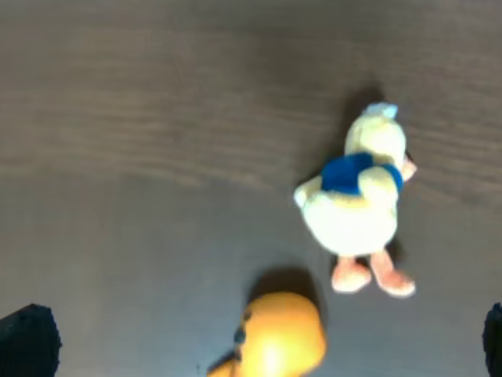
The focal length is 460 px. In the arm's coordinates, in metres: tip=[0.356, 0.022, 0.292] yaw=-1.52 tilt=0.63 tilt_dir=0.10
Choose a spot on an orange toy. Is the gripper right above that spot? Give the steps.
Orange toy: pixel (280, 336)
Going straight down, the gripper lands at: (276, 269)
Gap right in the image ≈ 0.003 m
Gap up in the image ≈ -0.044 m
Image right, in the arm's axes = (cos(yaw), sin(yaw)) = (cos(-1.52), sin(-1.52)) = (0.051, -0.999)
Image up, in the arm's axes = (-sin(yaw), cos(yaw)) = (0.999, 0.051)
Move = gap right × image right + gap up × image up = 0.003 × (0.051, -0.999) + (-0.044) × (0.999, 0.051) = (-0.044, -0.005) m
New position = tip + move = (0.356, 0.022) + (-0.044, -0.005) = (0.312, 0.017) m
Distance to move = √((-0.044)² + (-0.005)²) = 0.044 m
Lined up (within 0.02 m)? 0.044 ≥ 0.02, so no
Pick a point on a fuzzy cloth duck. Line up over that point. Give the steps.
Fuzzy cloth duck: pixel (345, 199)
Going straight down, the gripper lands at: (276, 269)
Gap right in the image ≈ 0.051 m
Gap up in the image ≈ 0.053 m
Image right, in the arm's axes = (cos(yaw), sin(yaw)) = (cos(-1.52), sin(-1.52)) = (0.051, -0.999)
Image up, in the arm's axes = (-sin(yaw), cos(yaw)) = (0.999, 0.051)
Move = gap right × image right + gap up × image up = 0.051 × (0.051, -0.999) + 0.053 × (0.999, 0.051) = (0.056, -0.048) m
New position = tip + move = (0.356, 0.022) + (0.056, -0.048) = (0.412, -0.026) m
Distance to move = √(0.056² + (-0.048)²) = 0.074 m
Lined up before the move (within 0.02 m)? 0.074 ≥ 0.02, so no
